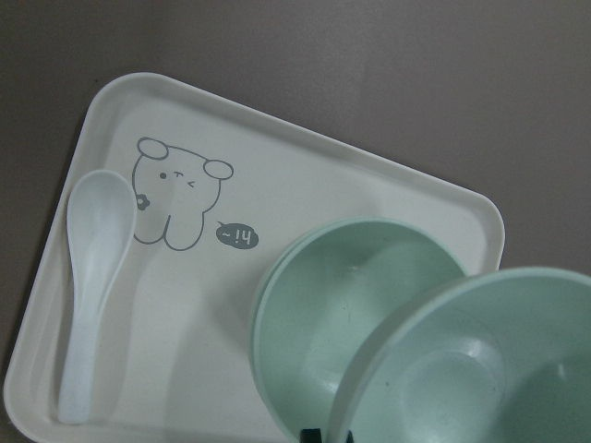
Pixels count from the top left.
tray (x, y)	x=277, y=165
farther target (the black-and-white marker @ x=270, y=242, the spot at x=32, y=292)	Not in view
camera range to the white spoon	246 mm
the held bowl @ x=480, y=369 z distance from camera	194 mm
